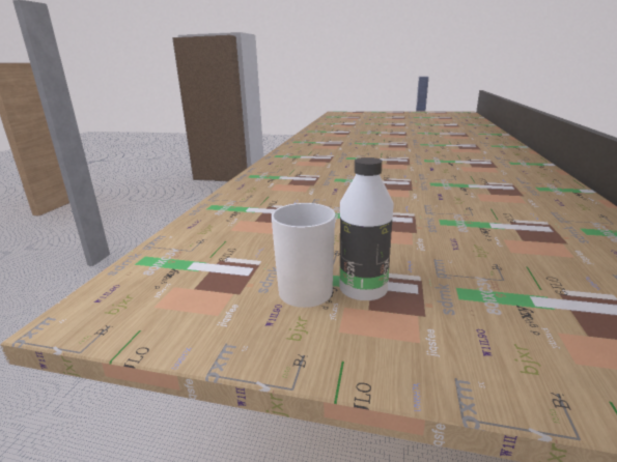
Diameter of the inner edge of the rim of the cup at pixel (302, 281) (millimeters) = 67
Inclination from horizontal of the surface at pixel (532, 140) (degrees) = 89
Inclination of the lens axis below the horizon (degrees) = 25
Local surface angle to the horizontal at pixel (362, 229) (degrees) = 90
